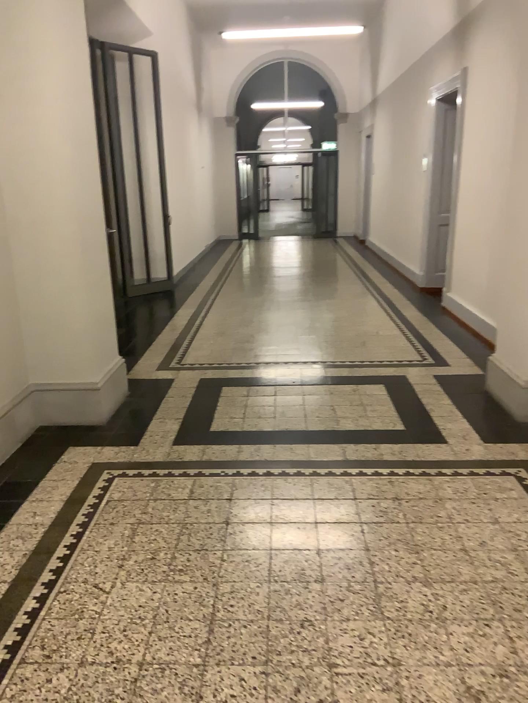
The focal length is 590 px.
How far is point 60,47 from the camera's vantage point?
3.22 meters

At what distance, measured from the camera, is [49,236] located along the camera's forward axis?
11.3 ft

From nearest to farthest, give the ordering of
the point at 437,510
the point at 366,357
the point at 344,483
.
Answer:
the point at 437,510
the point at 344,483
the point at 366,357

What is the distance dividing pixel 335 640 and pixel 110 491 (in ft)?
4.68

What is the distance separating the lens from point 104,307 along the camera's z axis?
13.1ft

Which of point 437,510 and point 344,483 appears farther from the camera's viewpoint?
point 344,483

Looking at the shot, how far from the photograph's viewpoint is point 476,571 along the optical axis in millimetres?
2277

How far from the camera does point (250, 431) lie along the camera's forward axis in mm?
3609

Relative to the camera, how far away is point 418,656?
1.88 metres

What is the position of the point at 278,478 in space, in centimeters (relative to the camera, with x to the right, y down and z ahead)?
(8, 70, 305)

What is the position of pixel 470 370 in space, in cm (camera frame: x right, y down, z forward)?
(163, 21, 461)

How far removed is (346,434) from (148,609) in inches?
68.8

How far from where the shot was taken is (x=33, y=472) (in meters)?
3.15

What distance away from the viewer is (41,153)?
3.33 m

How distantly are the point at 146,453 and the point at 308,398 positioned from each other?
126cm

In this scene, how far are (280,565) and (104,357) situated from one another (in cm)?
221

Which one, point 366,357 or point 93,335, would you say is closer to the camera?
point 93,335

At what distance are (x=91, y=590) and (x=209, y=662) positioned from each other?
1.93 ft

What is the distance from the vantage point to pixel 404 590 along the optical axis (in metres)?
2.18

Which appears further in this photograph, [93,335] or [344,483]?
[93,335]

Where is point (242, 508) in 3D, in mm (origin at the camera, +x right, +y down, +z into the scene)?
(-98, 775, 2770)

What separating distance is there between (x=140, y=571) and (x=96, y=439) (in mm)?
1377

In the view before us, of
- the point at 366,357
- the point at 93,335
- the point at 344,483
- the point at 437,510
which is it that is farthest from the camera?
the point at 366,357
